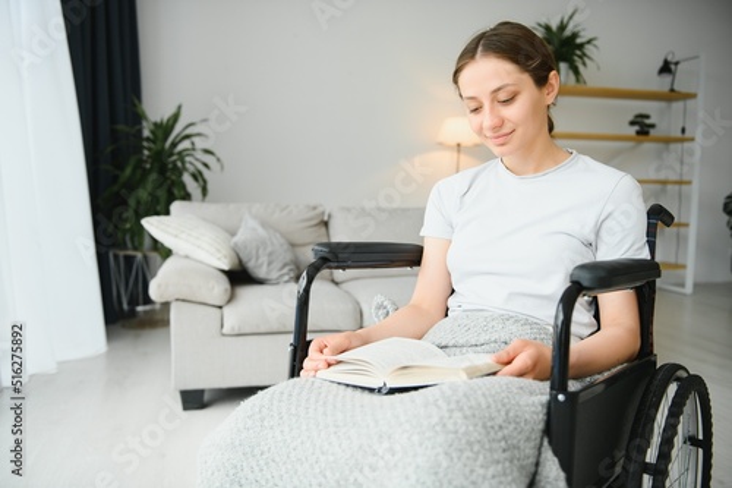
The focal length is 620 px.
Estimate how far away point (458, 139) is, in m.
4.207
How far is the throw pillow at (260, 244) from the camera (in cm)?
259.0
